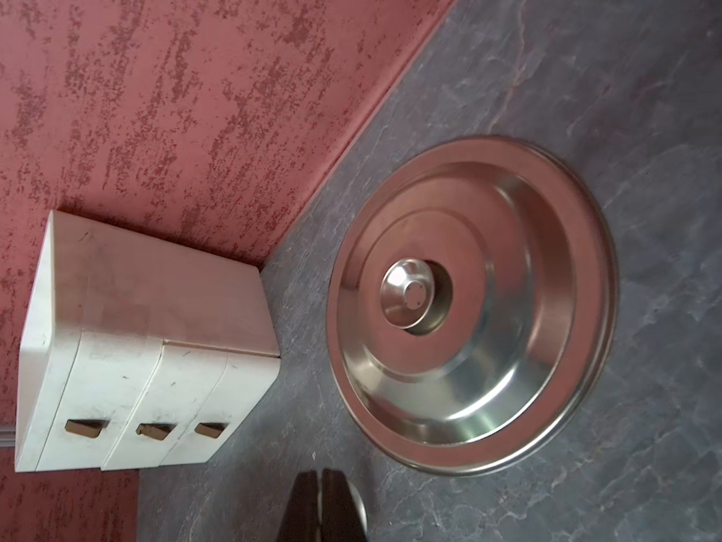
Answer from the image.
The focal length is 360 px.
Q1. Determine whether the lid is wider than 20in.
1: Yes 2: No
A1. 2

